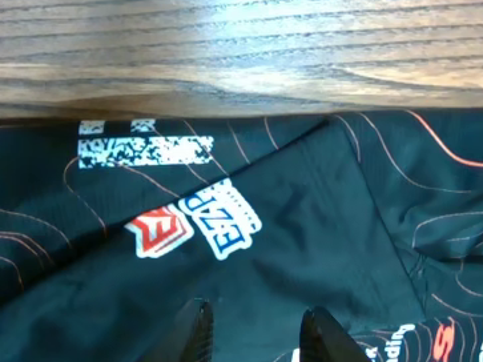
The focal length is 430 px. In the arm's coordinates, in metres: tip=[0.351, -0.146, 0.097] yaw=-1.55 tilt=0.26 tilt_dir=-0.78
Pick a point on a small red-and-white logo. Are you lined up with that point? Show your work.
Small red-and-white logo: at (161, 229)
Where the gripper would land: (216, 195)
Error right in the image ~ -0.023 m
Error up in the image ~ -0.016 m
Image right, in the arm's axes = (cos(yaw), sin(yaw)) = (cos(-1.55), sin(-1.55)) = (0.021, -1.000)
Image up, in the arm's axes = (-sin(yaw), cos(yaw)) = (1.000, 0.021)
Move = error right * image right + error up * image up = -0.023 * (0.021, -1.000) + (-0.016) * (1.000, 0.021) = (-0.016, 0.023) m
New position = tip + move = (0.351, -0.146) + (-0.016, 0.023) = (0.335, -0.123) m
Length of the move = sqrt((-0.016)**2 + 0.023**2) = 0.028 m
Lined up (within 0.02 m)? 0.028 >= 0.02, so no
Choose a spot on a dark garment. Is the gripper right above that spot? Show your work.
Dark garment: at (475, 229)
Where the gripper would land: (216, 195)
Error right in the image ~ 0.128 m
Error up in the image ~ -0.028 m
Image right, in the arm's axes = (cos(yaw), sin(yaw)) = (cos(-1.55), sin(-1.55)) = (0.021, -1.000)
Image up, in the arm's axes = (-sin(yaw), cos(yaw)) = (1.000, 0.021)
Move = error right * image right + error up * image up = 0.128 * (0.021, -1.000) + (-0.028) * (1.000, 0.021) = (-0.025, -0.129) m
New position = tip + move = (0.351, -0.146) + (-0.025, -0.129) = (0.326, -0.275) m
Length of the move = sqrt((-0.025)**2 + (-0.129)**2) = 0.131 m
Lined up (within 0.02 m)? 0.131 >= 0.02, so no
